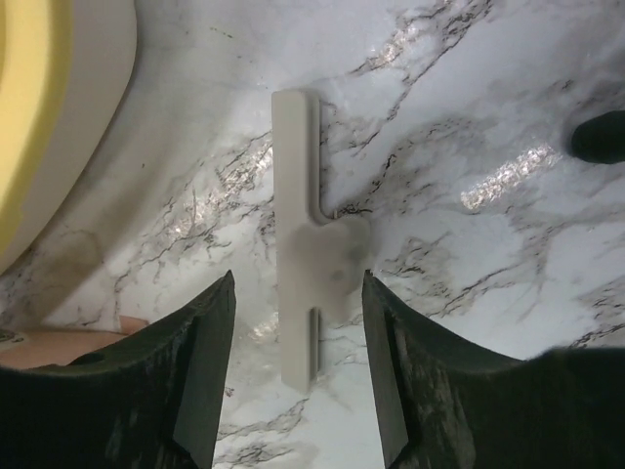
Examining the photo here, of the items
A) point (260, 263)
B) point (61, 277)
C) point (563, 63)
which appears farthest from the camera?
point (61, 277)

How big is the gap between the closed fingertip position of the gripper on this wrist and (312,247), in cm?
3.9

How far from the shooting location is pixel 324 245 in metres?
0.183

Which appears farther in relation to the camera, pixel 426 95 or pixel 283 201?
pixel 283 201

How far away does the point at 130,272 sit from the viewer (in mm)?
216

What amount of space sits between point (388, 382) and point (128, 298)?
6.90 inches

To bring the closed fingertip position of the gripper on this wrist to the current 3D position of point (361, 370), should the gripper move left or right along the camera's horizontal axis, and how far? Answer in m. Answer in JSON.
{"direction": "right", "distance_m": 0.031}

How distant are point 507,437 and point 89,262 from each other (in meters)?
0.231

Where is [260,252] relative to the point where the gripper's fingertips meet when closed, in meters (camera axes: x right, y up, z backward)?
(-0.022, 0.012, -0.046)

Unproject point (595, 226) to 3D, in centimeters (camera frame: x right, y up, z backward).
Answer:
(11.9, 0.4, -16.1)

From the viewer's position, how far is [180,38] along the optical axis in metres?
0.170

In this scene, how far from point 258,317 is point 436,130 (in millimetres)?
129

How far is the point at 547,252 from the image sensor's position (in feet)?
0.551

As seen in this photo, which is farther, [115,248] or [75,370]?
[115,248]

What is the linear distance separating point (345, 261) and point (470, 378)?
133 mm

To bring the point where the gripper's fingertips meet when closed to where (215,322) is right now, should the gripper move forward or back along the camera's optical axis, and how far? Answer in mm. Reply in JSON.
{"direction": "back", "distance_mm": 31}

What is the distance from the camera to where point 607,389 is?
1.26 inches

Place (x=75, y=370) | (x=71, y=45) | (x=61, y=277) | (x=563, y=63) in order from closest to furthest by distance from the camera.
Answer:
(x=75, y=370)
(x=71, y=45)
(x=563, y=63)
(x=61, y=277)

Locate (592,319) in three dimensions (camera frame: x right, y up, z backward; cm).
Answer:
(12.6, -3.8, -17.3)

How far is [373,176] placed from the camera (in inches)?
6.79

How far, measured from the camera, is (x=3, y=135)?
0.349 feet

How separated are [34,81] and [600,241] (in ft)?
0.691

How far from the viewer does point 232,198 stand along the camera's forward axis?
0.189 m

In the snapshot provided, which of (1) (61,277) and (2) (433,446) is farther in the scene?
(1) (61,277)

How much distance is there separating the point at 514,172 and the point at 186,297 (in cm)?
17.5

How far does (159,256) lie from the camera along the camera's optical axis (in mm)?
208

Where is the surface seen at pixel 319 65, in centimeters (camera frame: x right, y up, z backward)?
(0.2, 7.3, -16.3)
